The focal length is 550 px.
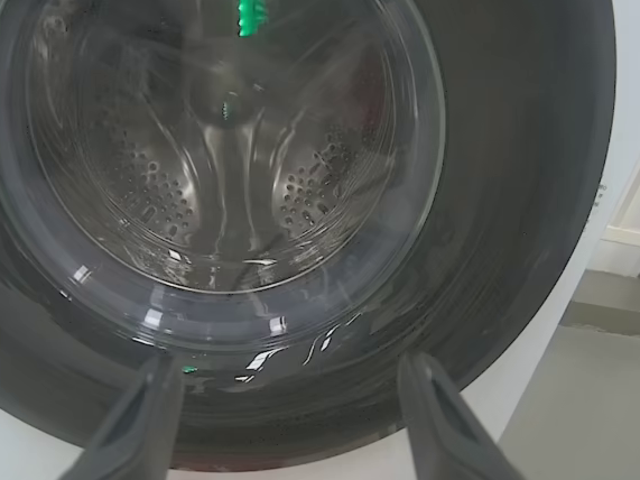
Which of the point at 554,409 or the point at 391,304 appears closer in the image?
the point at 391,304

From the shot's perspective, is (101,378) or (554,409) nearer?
(101,378)

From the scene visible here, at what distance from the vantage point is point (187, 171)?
40.2cm

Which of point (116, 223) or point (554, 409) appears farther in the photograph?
point (554, 409)

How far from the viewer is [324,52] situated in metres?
0.364

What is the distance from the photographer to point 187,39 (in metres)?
0.360

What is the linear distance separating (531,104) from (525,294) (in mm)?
127

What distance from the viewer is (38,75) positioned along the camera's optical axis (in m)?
0.346

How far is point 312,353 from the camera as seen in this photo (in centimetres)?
41.5

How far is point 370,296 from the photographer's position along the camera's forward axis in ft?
1.352

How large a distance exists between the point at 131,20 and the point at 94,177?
0.113m

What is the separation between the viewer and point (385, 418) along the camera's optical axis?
0.414 m

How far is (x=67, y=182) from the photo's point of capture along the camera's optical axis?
385mm

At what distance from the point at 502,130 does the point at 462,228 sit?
0.068 metres

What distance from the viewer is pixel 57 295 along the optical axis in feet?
1.257

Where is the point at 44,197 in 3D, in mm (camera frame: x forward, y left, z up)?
(379, 196, 30)

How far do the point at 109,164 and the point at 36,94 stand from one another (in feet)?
0.216

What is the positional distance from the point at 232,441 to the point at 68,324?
0.494 feet

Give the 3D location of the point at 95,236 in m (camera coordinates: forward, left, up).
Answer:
(0.401, 0.168, 0.003)

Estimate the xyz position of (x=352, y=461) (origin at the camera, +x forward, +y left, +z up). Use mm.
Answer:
(485, -30, -202)

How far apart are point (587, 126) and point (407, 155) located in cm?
10.8
